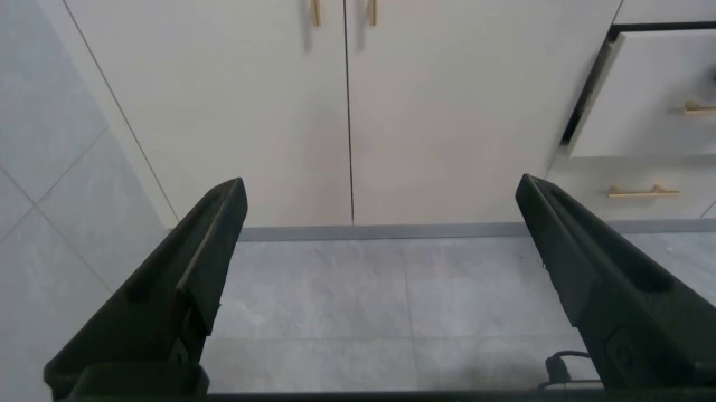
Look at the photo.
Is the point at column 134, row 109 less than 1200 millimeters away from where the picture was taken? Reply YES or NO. YES.
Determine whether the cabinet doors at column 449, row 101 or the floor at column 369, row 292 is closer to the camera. cabinet doors
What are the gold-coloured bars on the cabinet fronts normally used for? Pulling doors and drawers open
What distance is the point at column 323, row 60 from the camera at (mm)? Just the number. 580
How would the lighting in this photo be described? The lighting is soft and rather dim, with no harsh glare on the cabinets or the floor.
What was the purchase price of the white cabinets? The photo cannot show the price.
